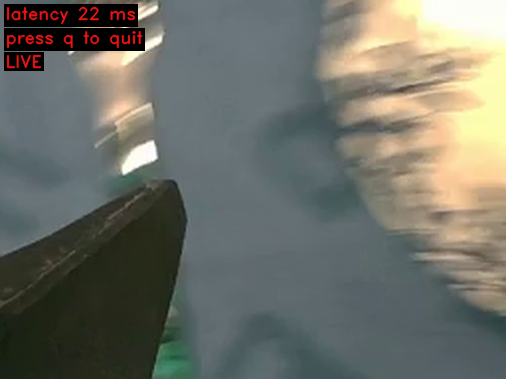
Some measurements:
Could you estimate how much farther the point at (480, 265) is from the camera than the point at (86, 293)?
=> About 18.5 centimetres.
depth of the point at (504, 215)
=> About 29.1 centimetres.
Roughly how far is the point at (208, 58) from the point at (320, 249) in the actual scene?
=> About 8.8 centimetres.
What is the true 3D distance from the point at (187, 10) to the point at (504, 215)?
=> About 14.8 centimetres.
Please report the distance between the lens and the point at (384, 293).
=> About 31.0 centimetres.
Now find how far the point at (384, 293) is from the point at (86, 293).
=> About 21.1 centimetres.
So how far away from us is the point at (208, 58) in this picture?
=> About 31.1 centimetres.
